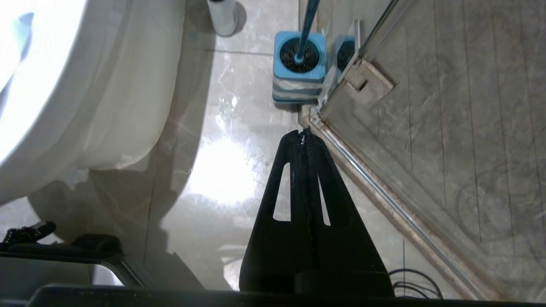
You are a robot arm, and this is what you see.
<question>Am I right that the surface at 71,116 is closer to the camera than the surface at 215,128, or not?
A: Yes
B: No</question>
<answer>A: Yes</answer>
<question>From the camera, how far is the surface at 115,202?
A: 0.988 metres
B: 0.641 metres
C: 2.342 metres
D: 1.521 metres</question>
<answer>B: 0.641 metres</answer>
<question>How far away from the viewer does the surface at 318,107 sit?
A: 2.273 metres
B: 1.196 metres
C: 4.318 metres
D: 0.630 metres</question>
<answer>D: 0.630 metres</answer>
